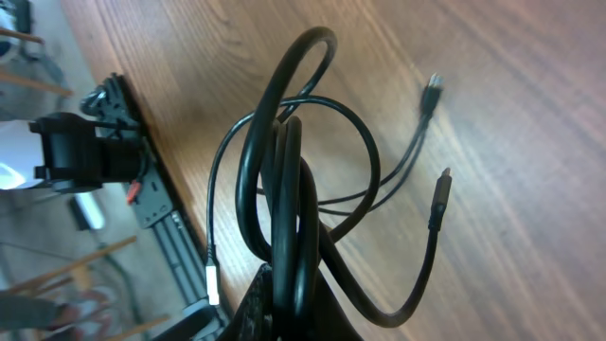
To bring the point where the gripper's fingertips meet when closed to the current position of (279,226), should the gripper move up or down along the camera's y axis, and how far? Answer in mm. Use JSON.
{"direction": "up", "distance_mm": 20}

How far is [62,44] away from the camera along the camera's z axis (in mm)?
1803

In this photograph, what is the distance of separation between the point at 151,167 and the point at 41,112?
1.99 m

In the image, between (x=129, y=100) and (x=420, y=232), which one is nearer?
(x=420, y=232)

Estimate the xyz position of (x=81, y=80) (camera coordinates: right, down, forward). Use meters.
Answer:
(-1.250, -0.507, 1.738)

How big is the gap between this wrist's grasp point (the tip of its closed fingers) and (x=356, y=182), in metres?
0.29

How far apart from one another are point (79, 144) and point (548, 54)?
510 mm

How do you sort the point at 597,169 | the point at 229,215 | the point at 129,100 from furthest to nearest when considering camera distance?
1. the point at 129,100
2. the point at 229,215
3. the point at 597,169

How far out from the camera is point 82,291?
1.33m

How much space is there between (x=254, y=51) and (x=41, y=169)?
0.28m

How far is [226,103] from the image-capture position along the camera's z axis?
1.438 feet

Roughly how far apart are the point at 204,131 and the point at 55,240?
1.94 metres

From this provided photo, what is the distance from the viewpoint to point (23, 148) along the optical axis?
296mm

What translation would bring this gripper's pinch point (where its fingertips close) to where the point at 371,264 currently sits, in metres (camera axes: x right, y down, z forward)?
(0.085, 0.080, 0.272)

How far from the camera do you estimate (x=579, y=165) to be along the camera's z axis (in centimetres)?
30.0

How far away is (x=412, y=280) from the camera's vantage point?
1.149 feet

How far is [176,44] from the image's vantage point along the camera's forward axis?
471mm

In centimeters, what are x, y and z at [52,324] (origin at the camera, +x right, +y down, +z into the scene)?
(-94.5, 59.3, 115.9)

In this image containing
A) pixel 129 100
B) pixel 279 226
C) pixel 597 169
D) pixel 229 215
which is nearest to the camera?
pixel 279 226

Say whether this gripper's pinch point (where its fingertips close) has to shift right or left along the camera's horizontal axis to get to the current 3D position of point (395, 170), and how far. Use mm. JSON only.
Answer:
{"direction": "right", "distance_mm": 110}

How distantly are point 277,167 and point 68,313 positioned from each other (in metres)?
1.58

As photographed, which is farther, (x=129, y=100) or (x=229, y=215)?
(x=129, y=100)

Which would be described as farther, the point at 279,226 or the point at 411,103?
the point at 411,103

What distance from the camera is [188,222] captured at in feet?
1.50

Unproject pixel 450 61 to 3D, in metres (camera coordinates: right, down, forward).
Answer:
(0.167, -0.120, 0.340)

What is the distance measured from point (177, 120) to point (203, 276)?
9.17 inches

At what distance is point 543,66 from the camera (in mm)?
311
